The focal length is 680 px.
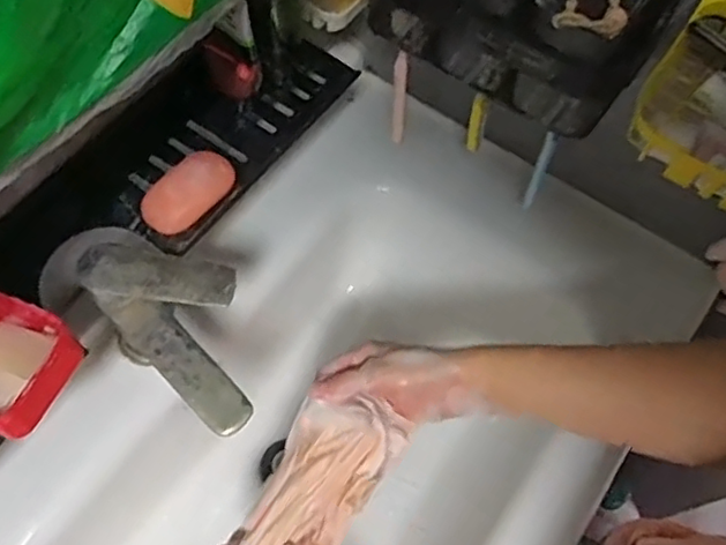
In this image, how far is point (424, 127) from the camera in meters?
0.811

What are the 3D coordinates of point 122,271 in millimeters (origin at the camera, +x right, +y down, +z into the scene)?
(-182, 0, 516)

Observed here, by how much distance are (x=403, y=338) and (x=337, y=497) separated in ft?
1.148

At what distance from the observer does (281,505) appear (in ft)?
1.585

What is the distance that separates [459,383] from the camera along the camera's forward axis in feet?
1.612

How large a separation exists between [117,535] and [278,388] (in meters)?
0.231

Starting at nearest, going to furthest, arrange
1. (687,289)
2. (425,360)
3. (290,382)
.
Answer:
(425,360) → (687,289) → (290,382)

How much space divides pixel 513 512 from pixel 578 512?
0.060 m

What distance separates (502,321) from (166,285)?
1.369 ft

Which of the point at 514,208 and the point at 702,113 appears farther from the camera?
the point at 514,208

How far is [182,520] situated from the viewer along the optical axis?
747mm

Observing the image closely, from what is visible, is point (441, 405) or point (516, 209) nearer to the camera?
point (441, 405)

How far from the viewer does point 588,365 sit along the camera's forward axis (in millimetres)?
468

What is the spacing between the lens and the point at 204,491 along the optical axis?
2.523ft

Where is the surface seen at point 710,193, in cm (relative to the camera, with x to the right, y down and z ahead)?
(25.5, -5.8, 49.8)

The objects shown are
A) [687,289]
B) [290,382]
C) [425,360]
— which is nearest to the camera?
[425,360]

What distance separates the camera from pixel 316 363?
2.704ft

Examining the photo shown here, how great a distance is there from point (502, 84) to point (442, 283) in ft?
1.055

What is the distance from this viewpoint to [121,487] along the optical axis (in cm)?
73.1

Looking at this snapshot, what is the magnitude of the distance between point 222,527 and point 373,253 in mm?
355

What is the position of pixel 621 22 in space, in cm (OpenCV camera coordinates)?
(15.9, -15.3, 41.7)

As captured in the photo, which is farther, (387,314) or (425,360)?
(387,314)

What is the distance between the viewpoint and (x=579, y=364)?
1.544 feet
